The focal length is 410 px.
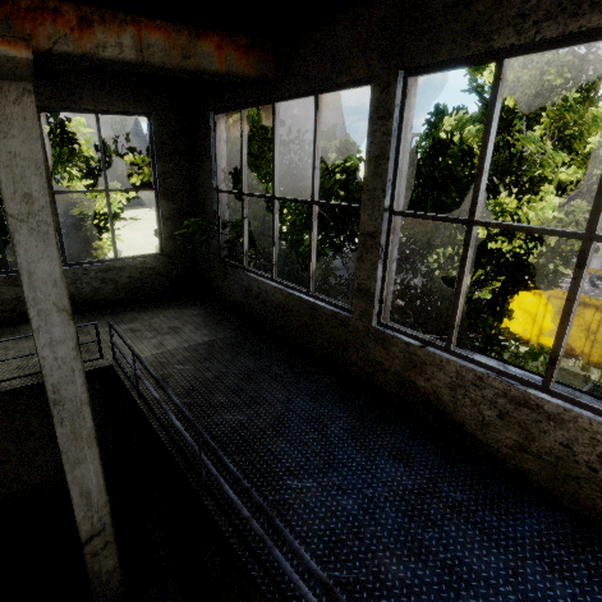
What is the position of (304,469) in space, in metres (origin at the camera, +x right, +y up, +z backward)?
(0.03, -1.63, -3.85)

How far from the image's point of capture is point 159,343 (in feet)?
21.1

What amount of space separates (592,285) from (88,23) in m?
18.8

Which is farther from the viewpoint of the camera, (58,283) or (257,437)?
(58,283)

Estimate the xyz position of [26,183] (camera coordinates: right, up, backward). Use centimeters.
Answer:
(-289, 123, -414)

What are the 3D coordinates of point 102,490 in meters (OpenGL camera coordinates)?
(-2.88, -2.75, -5.56)

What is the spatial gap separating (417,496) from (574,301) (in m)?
2.05

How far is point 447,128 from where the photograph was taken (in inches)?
660

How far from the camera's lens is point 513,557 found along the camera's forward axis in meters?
3.09

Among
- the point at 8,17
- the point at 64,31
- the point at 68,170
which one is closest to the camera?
the point at 8,17

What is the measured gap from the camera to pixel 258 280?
6862 millimetres

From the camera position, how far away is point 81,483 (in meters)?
5.33

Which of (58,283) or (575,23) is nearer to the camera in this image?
(575,23)

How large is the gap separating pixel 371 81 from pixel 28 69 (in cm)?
337

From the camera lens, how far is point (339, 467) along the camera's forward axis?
12.8 feet

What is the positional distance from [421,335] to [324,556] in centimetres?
249

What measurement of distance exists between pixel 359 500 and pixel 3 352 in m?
5.72

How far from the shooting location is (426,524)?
3327 mm

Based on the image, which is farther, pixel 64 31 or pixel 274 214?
pixel 274 214

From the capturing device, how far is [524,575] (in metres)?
2.96

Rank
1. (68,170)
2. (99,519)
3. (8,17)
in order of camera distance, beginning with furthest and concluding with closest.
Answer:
(68,170) → (99,519) → (8,17)

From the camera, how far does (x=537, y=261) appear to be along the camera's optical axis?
9099 mm

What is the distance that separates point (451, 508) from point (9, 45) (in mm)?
5556
